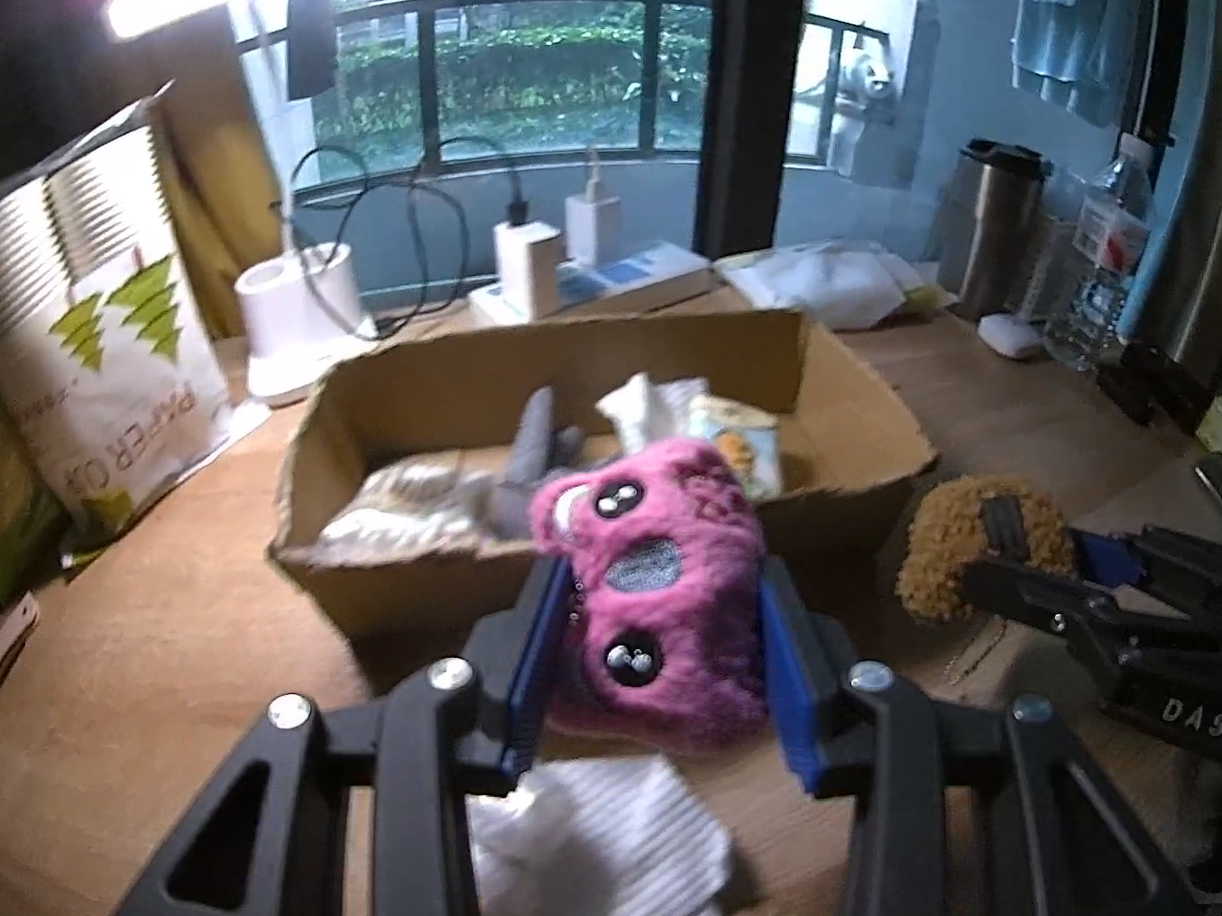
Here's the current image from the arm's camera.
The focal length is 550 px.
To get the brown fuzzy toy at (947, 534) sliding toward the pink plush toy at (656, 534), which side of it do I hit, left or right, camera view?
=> Right
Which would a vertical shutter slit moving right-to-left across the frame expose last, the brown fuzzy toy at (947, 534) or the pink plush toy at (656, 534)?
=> The pink plush toy
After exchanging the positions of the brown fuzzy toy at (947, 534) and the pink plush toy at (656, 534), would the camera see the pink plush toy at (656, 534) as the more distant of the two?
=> Yes
